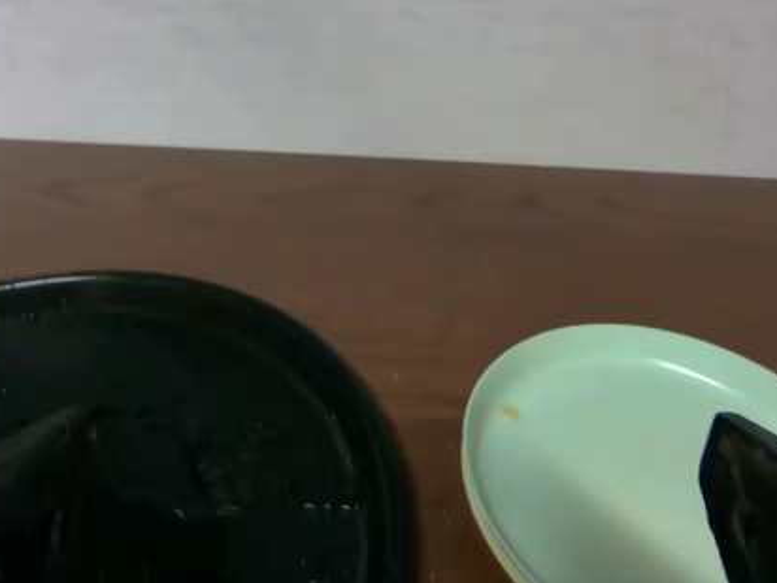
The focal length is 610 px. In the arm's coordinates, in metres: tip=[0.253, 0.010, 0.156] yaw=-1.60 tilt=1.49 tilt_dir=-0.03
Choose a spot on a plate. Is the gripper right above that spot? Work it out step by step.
Plate: at (596, 402)
Spot straight below the gripper: below the image
Gap right in the image ~ 0.107 m
Gap up in the image ~ 0.175 m
Image right, in the arm's axes = (cos(yaw), sin(yaw)) = (cos(-1.60), sin(-1.60)) = (-0.029, -1.000)
Image up, in the arm's axes = (-sin(yaw), cos(yaw)) = (1.000, -0.029)
Move = gap right * image right + gap up * image up = 0.107 * (-0.029, -1.000) + 0.175 * (1.000, -0.029) = (0.172, -0.112) m
Target = tip + move = (0.253, 0.010) + (0.172, -0.112) = (0.425, -0.102) m
Distance to move = sqrt(0.172**2 + (-0.112)**2) = 0.205 m
Lined up (within 0.02 m)? 0.205 >= 0.02, so no
